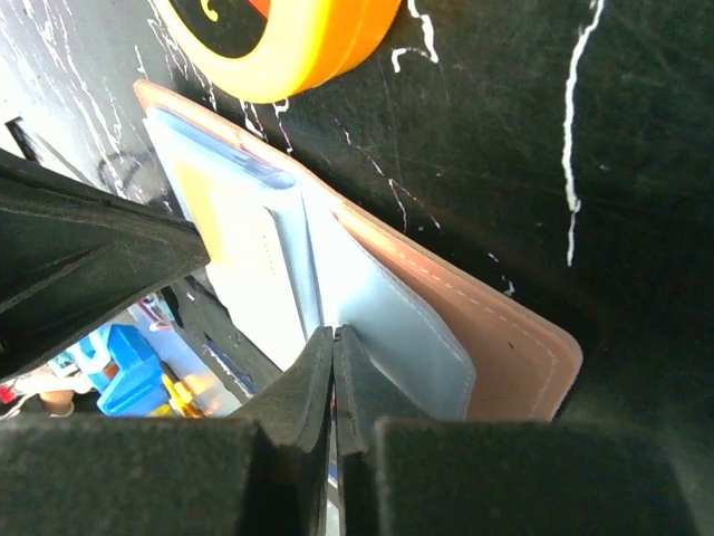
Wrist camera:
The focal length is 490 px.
### Point (239,105) is how far from the camera (inches)? Answer in a sentence.
Point (239,105) sits about 5.2 in away.

### Tell me the distance from the viewpoint to point (74,329). Report lengths in inches. Tell me briefly.
6.3 in or so.

### Report the depth value at point (325,246). Report lengths in inches. Tell me briefly.
4.9 in from the camera.

### what is the distance from camera to point (292,373) minus the distance to point (559,82)
Report lengths in inches. Answer in a sentence.
It's 1.4 in farther away.

### Work out how far point (674,396) is from the camera's viewpoint. Report lengths in inches. Tell me briefly.
3.0 in, roughly.

### What depth would a depth sensor at the camera report for point (584,456) (inches)? Tell me briefly.
1.3 in.

### Straight-line distance, point (239,105) to point (292,373) (inches)? Answer in a sentence.
It's about 3.0 in.

